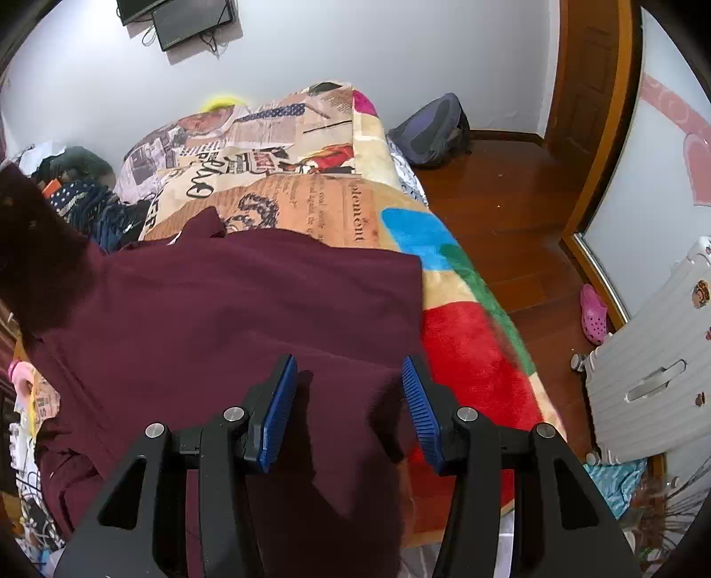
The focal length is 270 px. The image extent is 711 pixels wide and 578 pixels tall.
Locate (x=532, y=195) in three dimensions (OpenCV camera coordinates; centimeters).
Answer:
(94.7, -50.6, 109.8)

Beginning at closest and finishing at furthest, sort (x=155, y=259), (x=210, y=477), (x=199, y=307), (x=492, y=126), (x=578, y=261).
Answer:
1. (x=210, y=477)
2. (x=199, y=307)
3. (x=155, y=259)
4. (x=578, y=261)
5. (x=492, y=126)

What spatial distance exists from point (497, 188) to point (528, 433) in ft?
4.585

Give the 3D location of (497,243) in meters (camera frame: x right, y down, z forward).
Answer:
(0.589, -0.201, 0.949)

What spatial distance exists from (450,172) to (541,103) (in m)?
1.071

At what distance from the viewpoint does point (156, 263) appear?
0.679 feet

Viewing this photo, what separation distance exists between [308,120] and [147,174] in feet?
1.473

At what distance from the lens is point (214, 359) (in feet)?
0.505

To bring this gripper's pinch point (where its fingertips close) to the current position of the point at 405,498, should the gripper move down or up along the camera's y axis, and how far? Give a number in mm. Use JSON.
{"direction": "down", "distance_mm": 81}

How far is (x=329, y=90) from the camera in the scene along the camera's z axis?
2.012 feet

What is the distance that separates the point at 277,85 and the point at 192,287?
1.420 meters

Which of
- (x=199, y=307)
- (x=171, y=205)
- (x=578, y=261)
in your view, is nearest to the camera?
(x=199, y=307)

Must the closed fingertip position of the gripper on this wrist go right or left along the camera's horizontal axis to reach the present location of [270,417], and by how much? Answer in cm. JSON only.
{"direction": "left", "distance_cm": 2.5}

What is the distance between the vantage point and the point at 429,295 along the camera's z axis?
221 millimetres

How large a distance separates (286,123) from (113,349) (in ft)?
2.149

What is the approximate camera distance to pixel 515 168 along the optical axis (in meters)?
1.243

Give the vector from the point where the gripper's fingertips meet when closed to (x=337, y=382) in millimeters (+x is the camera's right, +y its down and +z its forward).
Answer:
(-6, 10, 10)

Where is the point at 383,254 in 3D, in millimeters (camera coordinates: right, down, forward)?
(30, -33, 226)

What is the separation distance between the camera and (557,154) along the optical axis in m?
1.256

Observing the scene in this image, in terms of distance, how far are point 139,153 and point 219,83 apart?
0.819 m

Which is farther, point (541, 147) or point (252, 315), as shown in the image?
point (541, 147)

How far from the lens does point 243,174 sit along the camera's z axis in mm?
363

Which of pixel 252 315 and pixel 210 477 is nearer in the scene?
pixel 210 477

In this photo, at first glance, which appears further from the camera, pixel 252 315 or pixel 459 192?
pixel 459 192

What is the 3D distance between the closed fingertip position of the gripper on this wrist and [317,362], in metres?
0.027

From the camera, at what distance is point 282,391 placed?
0.308 feet

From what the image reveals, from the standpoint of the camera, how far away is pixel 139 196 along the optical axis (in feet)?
1.644
